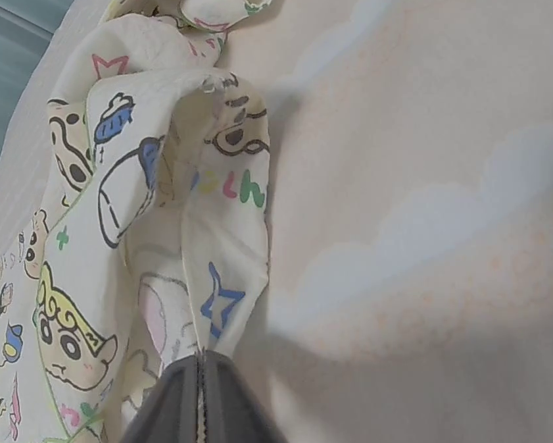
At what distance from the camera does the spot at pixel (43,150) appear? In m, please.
0.397 m.
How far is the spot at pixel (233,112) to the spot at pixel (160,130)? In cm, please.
3.1 cm.
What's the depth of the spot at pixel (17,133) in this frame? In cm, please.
71.4 cm.
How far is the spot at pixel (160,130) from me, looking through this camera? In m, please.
0.081 m.
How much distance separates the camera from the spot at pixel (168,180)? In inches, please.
4.1 in.
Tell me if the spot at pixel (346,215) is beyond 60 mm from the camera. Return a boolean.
True
